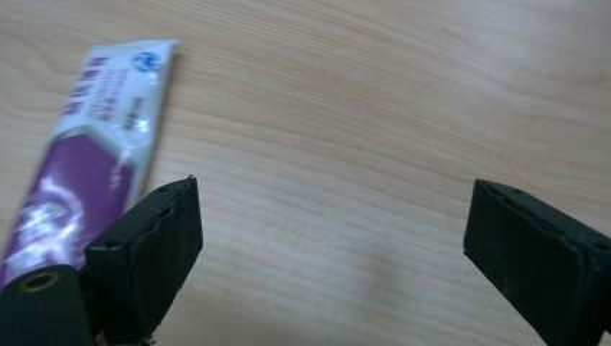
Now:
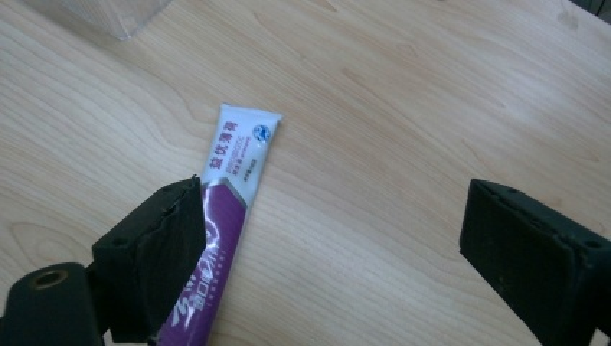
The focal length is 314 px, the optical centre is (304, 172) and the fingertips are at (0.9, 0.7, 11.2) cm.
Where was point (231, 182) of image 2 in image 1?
[97, 131]
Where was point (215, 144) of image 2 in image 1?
[73, 87]
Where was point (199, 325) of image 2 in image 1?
out of view
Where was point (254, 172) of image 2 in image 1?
[143, 116]
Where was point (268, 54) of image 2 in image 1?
out of view
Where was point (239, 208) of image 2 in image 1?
[114, 165]
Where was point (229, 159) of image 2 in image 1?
[93, 99]
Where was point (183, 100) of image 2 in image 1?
[40, 53]
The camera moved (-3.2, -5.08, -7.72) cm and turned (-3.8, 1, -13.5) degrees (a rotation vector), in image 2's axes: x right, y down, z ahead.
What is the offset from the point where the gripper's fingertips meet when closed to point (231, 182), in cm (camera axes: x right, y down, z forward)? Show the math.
In image 1: (97, 131)
Lens distortion: small
Without the rotation = (97, 131) rotated by (3.8, -1, 13.5) degrees = (104, 60)
Disparity in x = 104 - 231 = -127 px
Pixels from centre = 104 - 304 = -200 px
Depth = (focal length · move right - pixels from centre · move ahead) / disparity = (314 · (-3.2) - (-200) · (-7.72)) / (-127) = (-1004.8 - 1544) / (-127) = -2548.8 / (-127) = 20.1 cm
Right of the camera = (x - centre x) · depth / focal length = (231 - 304) · 20.1 / 314 = -4.7 cm
Down from the camera = (y - centre y) · depth / focal length = (182 - 172) · 20.1 / 314 = 0.6 cm
From the fingertips = (right, down, depth) - fingertips = (-4.7, 0.6, 20.1) - (0.9, 0.7, 11.2) = (-5.6, -0.1, 8.9) cm
Between the fingers? no
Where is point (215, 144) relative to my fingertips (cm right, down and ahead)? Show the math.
In image 1: (73, 87)
Lens distortion: small
Without the rotation = (73, 87) rotated by (3.8, -1, 13.5) degrees = (88, 8)
Disparity in y = 8 - 144 = -136 px
Pixels from centre = 8 - 172 = -164 px
Depth = (focal length · move down - pixels from centre · move ahead) / disparity = (314 · (-5.08) - (-164) · (-7.72)) / (-136) = (-1595.12 - 1266.08) / (-136) = -2861.2 / (-136) = 21.0 cm
Right of the camera = (x - centre x) · depth / focal length = (215 - 304) · 21.0 / 314 = -6.0 cm
Down from the camera = (y - centre y) · depth / focal length = (144 - 172) · 21.0 / 314 = -1.9 cm
From the fingertips = (right, down, depth) - fingertips = (-6.0, -1.9, 21.0) - (0.9, 0.7, 11.2) = (-6.9, -2.6, 9.8) cm
Between the fingers? no
